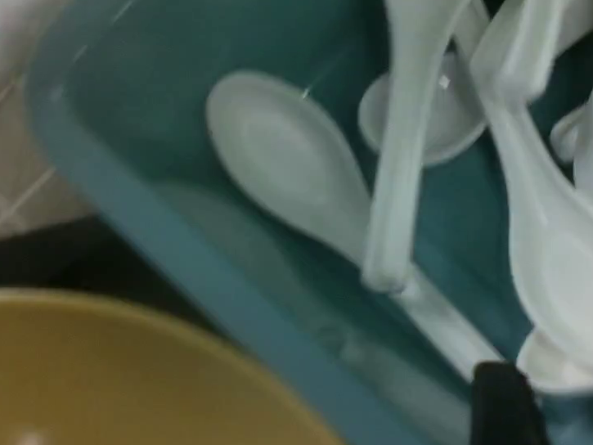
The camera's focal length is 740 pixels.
Q1. As seen in the photo, which lies farther from the camera: the spot at (353, 80) or the spot at (525, 65)?
A1. spot at (353, 80)

Q2. Report the depth value at the spot at (515, 48). In cm, please. A rough figure will do. Digits only.
A2. 22

Q3. Given 10cm, is the spot at (417, 129) nearer the camera than that? Answer yes or no.
A3. No

Q4. I'd like the distance from the camera to the spot at (580, 271). In cm, please. A rough figure will do. Digits only.
A4. 21

